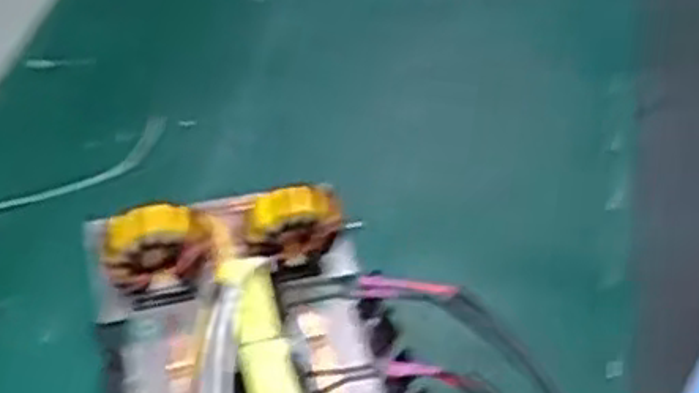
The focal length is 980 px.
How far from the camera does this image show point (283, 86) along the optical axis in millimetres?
639

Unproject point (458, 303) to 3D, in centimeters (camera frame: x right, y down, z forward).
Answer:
(5.0, 4.9, 45.0)

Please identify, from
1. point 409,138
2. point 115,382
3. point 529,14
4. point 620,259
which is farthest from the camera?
point 529,14

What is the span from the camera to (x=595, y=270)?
0.529 m

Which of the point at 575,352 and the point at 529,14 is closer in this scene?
the point at 575,352

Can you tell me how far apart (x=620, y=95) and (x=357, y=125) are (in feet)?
0.597

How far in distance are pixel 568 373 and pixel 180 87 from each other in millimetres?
288

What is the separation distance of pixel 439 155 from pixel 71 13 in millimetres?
254

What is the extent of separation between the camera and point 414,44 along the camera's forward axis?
67.6cm

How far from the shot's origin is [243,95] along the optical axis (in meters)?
0.624

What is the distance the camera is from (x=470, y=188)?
604mm

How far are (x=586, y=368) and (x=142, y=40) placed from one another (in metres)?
0.340

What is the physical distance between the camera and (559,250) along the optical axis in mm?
545

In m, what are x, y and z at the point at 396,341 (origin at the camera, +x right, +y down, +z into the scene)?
(0.023, 0.069, 0.473)

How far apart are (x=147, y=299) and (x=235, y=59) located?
195 mm

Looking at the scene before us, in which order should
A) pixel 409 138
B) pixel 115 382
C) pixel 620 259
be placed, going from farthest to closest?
pixel 409 138
pixel 620 259
pixel 115 382

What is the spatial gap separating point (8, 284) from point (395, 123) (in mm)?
253

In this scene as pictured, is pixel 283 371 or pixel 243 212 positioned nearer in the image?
pixel 283 371

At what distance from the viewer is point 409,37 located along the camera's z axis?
679 millimetres

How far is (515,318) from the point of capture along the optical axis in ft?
1.657

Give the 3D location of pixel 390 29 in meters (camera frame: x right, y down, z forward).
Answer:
(0.029, -0.117, 0.681)

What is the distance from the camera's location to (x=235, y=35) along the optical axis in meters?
0.651
